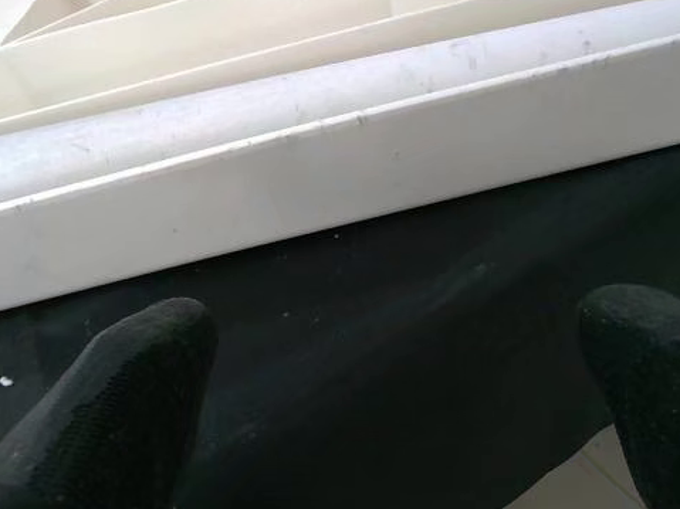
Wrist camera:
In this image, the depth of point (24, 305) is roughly 18.4 centimeters.
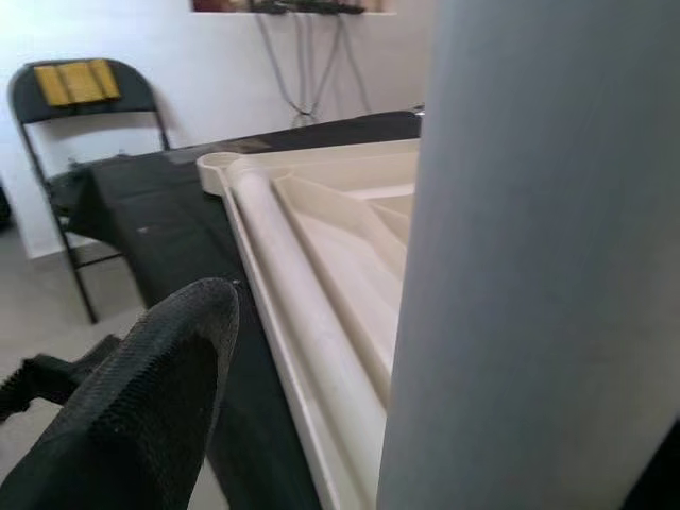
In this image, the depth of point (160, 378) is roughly 6.6 centimeters.
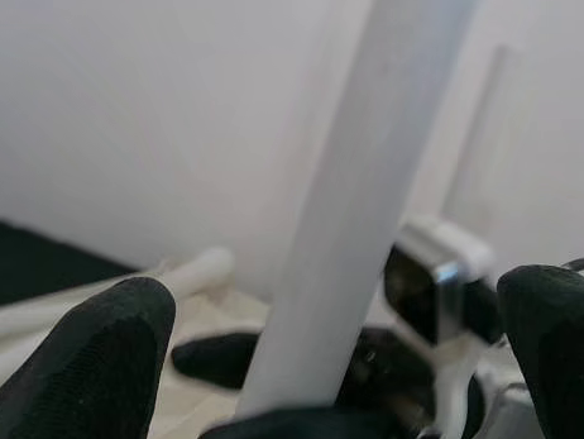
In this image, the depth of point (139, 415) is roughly 7.7 centimeters.
